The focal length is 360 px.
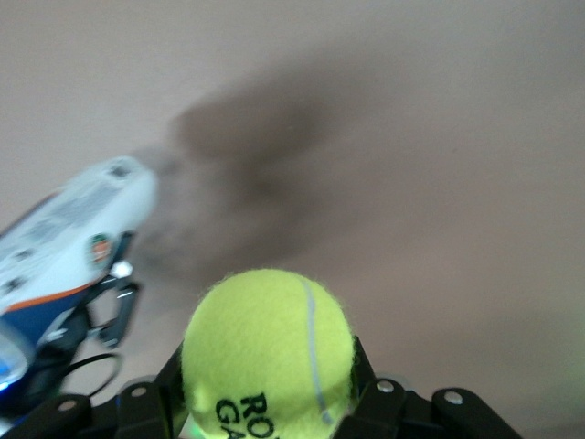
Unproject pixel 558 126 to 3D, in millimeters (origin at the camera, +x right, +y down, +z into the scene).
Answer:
(262, -94, 348)

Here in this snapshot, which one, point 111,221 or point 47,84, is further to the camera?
point 47,84

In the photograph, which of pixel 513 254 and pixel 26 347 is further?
pixel 513 254

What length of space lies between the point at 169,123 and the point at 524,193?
1.344 ft

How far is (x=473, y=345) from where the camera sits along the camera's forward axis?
1.700 feet

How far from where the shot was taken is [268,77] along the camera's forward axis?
0.368 m

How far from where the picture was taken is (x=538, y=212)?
1.307 feet

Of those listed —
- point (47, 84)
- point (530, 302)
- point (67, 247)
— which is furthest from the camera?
point (530, 302)

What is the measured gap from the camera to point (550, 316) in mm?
472

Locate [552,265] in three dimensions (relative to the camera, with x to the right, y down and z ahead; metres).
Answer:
(0.317, 0.055, 0.430)

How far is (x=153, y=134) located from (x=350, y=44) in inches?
9.73

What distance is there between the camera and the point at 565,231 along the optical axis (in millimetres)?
405

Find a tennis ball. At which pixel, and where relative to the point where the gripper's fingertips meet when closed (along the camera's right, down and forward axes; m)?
(267,352), offset (0.003, -0.021, -0.060)

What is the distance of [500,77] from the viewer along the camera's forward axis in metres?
0.334

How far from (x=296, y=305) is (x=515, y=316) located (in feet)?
1.595

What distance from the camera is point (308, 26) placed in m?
0.338

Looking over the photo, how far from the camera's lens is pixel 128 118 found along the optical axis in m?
0.415
